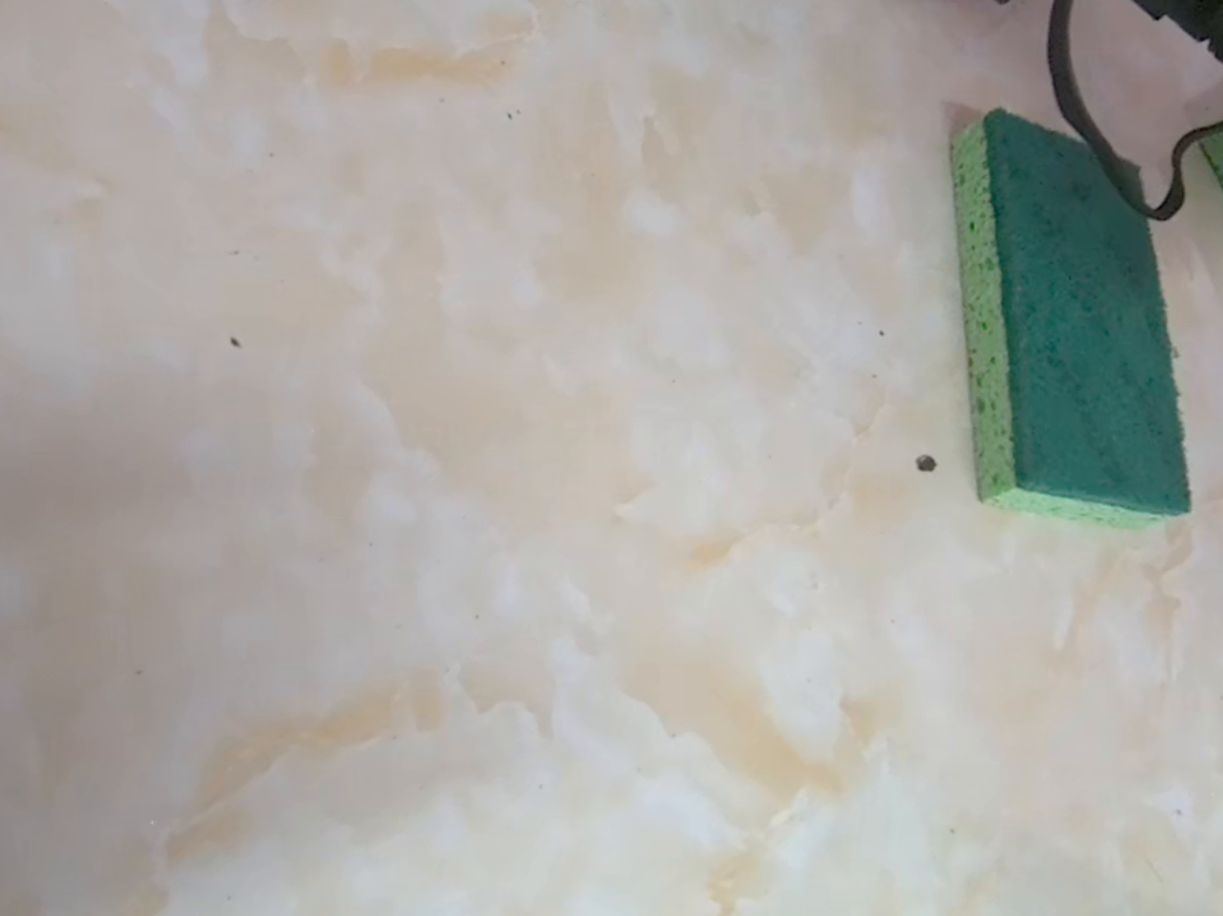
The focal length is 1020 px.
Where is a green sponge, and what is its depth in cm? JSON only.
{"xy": [1079, 436], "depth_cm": 30.1}
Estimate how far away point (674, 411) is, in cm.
26.2
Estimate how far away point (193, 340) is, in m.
0.211
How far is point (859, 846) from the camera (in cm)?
25.6
